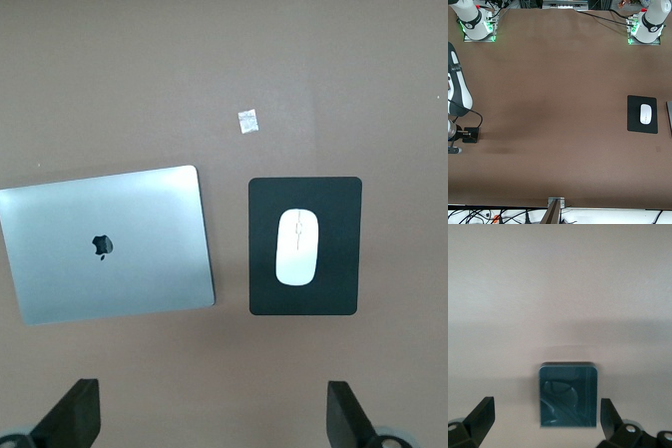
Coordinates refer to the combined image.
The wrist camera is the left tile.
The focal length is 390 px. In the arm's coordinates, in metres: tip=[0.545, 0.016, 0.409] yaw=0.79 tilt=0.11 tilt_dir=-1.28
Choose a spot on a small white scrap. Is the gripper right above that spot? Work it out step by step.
Small white scrap: at (248, 119)
Going straight down, the gripper lands at: (246, 233)
Offset right in the image: about 0.006 m
Offset up in the image: about 0.162 m
Image right, in the arm's axes = (cos(yaw), sin(yaw)) = (cos(0.79), sin(0.79)) = (0.704, 0.710)
Image up, in the arm's axes = (-sin(yaw), cos(yaw)) = (-0.710, 0.704)
Move = offset right * image right + offset up * image up = 0.006 * (0.704, 0.710) + 0.162 * (-0.710, 0.704) = (-0.111, 0.118) m
Goal = tip + move = (0.545, 0.016) + (-0.111, 0.118) = (0.434, 0.134) m
Length of the move = sqrt((-0.111)^2 + 0.118^2) = 0.162 m
Lined up (within 0.02 m)? 0.162 >= 0.02, so no
